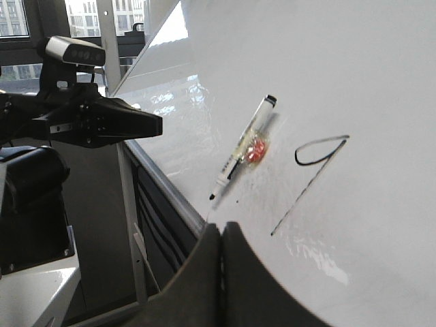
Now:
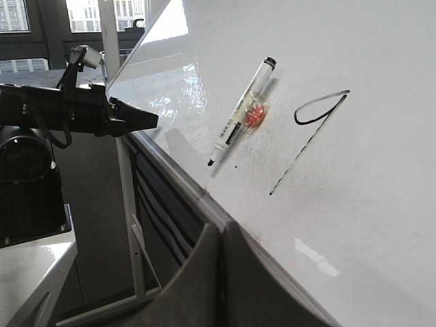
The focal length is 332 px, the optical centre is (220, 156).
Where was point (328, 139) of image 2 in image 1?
[328, 184]
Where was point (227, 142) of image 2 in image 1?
[228, 177]
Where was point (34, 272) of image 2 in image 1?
[39, 298]
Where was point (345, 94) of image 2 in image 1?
[345, 139]
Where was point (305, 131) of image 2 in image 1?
[305, 173]
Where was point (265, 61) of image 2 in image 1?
[265, 99]
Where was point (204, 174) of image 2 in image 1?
[206, 207]
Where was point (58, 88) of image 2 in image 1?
moved
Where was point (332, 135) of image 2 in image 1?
[331, 181]
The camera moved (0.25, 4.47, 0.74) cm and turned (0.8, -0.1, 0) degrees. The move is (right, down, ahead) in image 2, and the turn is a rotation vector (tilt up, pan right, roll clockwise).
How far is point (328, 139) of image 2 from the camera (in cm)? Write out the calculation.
Match in image 1: (328, 184)
Lens distortion: small
Corrected for the turn = (328, 184) rotated by (-0.8, 0.1, 0) degrees = (329, 189)
Disparity in y = 189 - 139 = 50 px
Pixels from centre = 189 - 156 = 33 px
Depth = (focal length × move down - pixels from centre × move ahead) / disparity = (332 × 4.47 - 33 × 0.74) / 50 = (1484.04 - 24.42) / 50 = 1459.62 / 50 = 29.2 cm
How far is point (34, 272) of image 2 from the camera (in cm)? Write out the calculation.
Match in image 1: (39, 298)
Lens distortion: small
Corrected for the turn = (39, 298) rotated by (-0.8, 0.1, 0) degrees = (39, 303)
Disparity in y = 303 - 272 = 31 px
Pixels from centre = 303 - 156 = 147 px
Depth = (focal length × move down - pixels from centre × move ahead) / disparity = (332 × 4.47 - 147 × 0.74) / 31 = (1484.04 - 108.78) / 31 = 1375.26 / 31 = 44.4 cm
